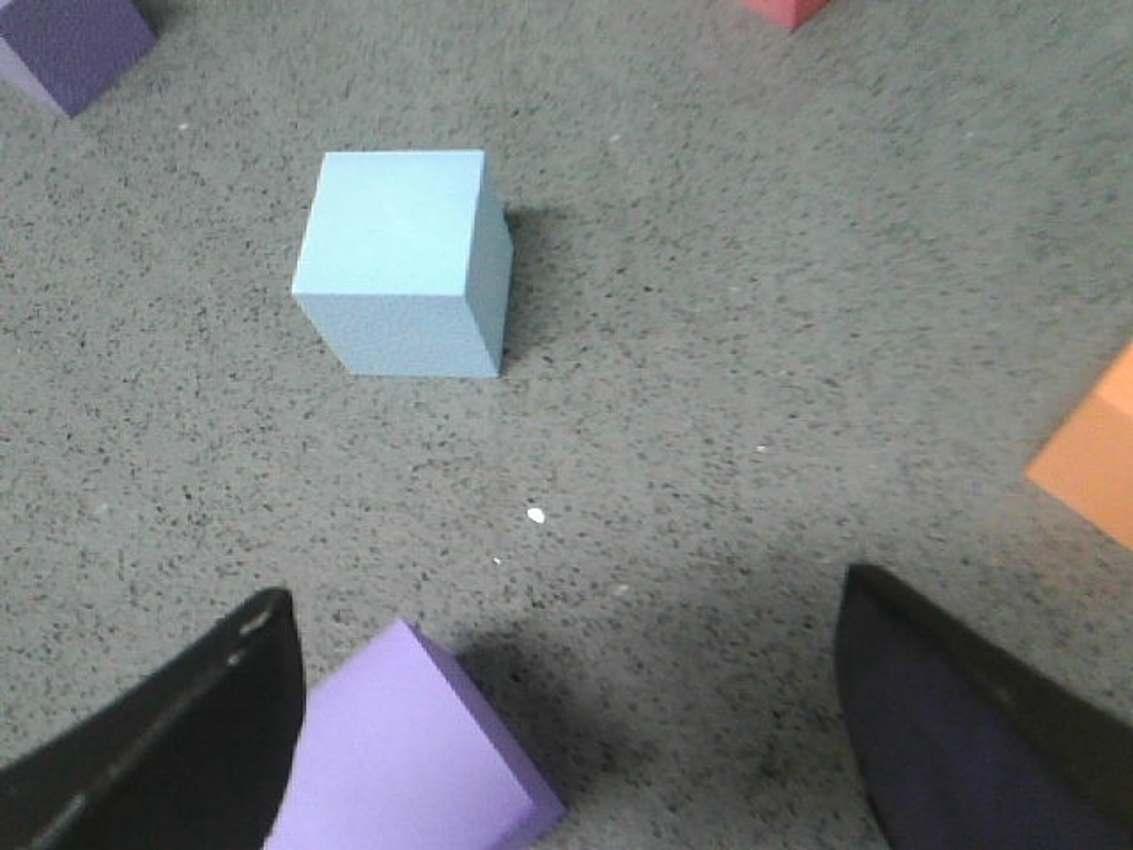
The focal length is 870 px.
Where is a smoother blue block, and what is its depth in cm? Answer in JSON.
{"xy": [402, 273], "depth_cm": 29.1}
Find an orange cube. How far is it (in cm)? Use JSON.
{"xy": [1084, 468], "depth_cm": 26.8}
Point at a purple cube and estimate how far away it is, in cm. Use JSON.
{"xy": [64, 48], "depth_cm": 41.0}
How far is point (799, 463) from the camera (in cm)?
30.8
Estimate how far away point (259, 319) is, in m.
0.363
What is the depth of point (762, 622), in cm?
28.6
